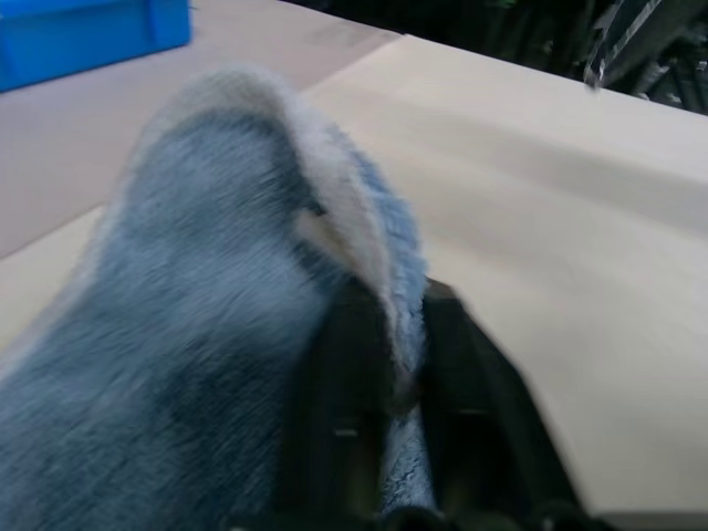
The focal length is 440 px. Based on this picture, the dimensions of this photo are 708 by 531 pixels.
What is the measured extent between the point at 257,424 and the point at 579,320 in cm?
18.9

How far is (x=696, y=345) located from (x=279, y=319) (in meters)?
0.224

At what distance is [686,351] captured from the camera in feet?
0.694

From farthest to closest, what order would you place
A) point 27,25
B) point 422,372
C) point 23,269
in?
point 27,25 > point 23,269 > point 422,372

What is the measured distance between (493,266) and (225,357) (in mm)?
184

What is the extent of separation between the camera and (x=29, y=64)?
0.315 meters

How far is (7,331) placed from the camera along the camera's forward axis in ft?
0.512

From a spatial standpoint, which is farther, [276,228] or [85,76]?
[85,76]

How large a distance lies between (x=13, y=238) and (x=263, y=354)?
19.9 cm

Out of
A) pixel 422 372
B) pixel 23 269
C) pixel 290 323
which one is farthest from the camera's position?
pixel 23 269

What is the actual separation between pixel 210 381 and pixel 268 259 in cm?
2.9

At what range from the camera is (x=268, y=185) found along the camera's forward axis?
3.99 inches

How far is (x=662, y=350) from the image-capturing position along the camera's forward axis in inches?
8.27

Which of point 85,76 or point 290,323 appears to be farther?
point 85,76

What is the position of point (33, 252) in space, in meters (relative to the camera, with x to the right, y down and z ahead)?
(-0.156, -0.007, 0.209)

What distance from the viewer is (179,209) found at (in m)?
0.105

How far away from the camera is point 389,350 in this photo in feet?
0.228

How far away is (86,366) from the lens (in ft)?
0.300

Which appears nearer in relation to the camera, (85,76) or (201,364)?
(201,364)

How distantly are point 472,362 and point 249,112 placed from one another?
0.250ft

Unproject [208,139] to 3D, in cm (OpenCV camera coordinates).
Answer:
(-3.5, -3.1, 10.5)

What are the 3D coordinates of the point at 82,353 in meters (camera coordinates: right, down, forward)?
(-0.059, 0.019, 0.094)

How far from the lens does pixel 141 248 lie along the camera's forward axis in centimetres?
10.5
